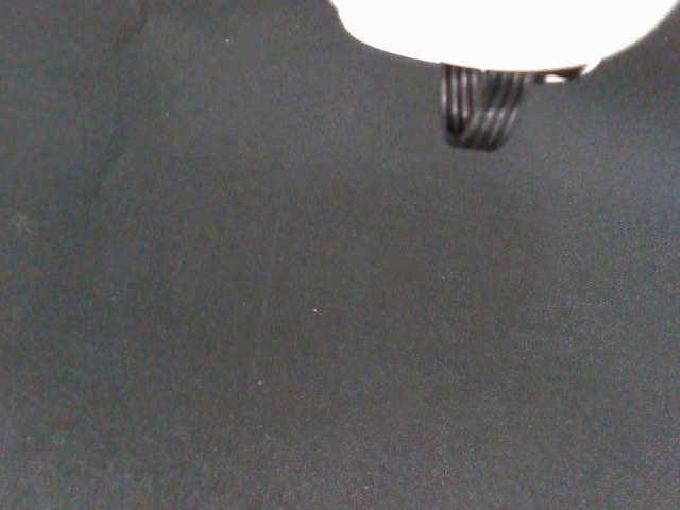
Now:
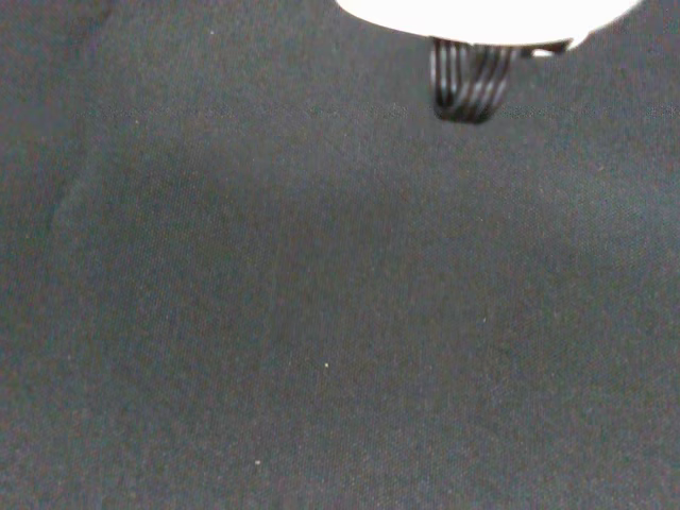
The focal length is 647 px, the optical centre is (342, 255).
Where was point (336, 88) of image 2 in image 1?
[328, 87]
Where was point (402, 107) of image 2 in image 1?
[382, 104]
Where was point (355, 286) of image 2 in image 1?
[340, 248]
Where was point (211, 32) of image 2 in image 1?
[228, 40]
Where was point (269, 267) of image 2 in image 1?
[271, 231]
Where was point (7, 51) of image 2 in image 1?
[63, 54]
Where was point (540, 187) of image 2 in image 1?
[493, 171]
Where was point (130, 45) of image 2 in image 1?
[162, 50]
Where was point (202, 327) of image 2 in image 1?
[217, 278]
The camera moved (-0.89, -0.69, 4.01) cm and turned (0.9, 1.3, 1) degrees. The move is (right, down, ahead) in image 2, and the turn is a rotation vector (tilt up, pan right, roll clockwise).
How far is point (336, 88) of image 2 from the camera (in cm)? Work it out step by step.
Match in image 1: (328, 87)
Lens distortion: small
Without the rotation = (328, 87) rotated by (-0.9, -1.3, -1) degrees = (311, 98)
Shift in x = 311 - 336 = -25 px
Pixels from centre = 311 - 342 = -31 px
Depth = (focal length * move right - pixels from centre * move ahead) / shift = (647 * (-0.89) - (-31) * 4.01) / (-25) = (-575.83 - (-124.31)) / (-25) = -451.52 / (-25) = 18.1 cm
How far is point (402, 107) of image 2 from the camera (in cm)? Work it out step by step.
Match in image 1: (382, 104)
Lens distortion: small
Without the rotation = (382, 104) rotated by (-0.9, -1.3, -1) degrees = (365, 114)
Shift in x = 365 - 402 = -37 px
Pixels from centre = 365 - 342 = 23 px
Depth = (focal length * move right - pixels from centre * move ahead) / shift = (647 * (-0.89) - 23 * 4.01) / (-37) = (-575.83 - 92.23) / (-37) = -668.06 / (-37) = 18.1 cm
